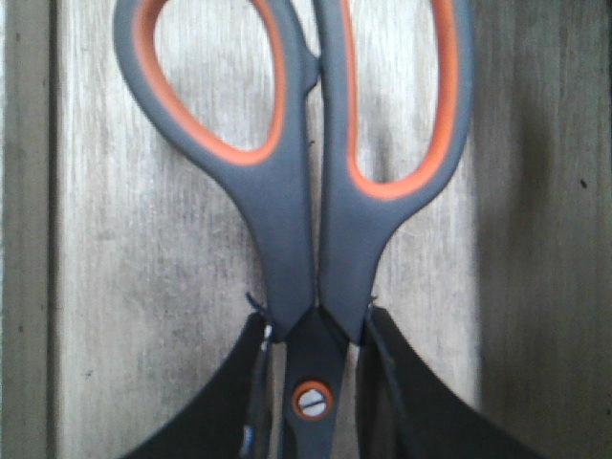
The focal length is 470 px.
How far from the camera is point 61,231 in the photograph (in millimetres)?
143

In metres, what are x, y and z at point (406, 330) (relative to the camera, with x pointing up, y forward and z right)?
(-0.041, 0.173, 0.036)

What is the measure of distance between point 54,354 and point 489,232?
15.7 cm

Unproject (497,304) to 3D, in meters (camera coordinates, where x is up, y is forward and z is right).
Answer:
(-0.033, 0.184, 0.074)

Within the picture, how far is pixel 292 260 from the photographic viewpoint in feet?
0.353

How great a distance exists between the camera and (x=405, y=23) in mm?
178

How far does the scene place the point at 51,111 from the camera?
0.142 metres

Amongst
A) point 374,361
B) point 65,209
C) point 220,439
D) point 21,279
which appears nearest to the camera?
point 220,439

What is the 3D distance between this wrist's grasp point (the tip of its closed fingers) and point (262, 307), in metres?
0.040

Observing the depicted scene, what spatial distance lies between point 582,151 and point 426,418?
171mm

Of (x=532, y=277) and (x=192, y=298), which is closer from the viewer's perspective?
(x=192, y=298)

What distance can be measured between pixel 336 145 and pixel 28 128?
0.082m

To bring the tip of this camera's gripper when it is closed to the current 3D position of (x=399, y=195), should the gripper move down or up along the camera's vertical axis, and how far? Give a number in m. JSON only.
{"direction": "up", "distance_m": 0.037}

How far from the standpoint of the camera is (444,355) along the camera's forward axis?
0.580ft

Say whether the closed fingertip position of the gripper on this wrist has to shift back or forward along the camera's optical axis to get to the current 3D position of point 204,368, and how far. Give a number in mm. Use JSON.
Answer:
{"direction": "forward", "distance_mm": 36}

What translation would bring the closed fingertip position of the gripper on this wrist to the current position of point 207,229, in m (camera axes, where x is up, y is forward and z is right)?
(0.028, 0.037, -0.035)

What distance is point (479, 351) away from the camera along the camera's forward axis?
0.593 feet

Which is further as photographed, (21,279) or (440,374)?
(440,374)

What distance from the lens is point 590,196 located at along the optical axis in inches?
7.85

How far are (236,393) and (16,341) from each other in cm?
6.9

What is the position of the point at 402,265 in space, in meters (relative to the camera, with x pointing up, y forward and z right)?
(-0.017, 0.174, 0.034)

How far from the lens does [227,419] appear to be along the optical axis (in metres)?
0.073

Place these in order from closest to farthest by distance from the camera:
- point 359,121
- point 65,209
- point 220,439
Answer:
point 220,439 < point 65,209 < point 359,121

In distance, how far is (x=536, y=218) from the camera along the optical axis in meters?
0.192

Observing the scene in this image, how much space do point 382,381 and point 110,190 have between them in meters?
0.104

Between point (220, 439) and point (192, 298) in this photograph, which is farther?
point (192, 298)

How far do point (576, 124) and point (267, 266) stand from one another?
160 mm
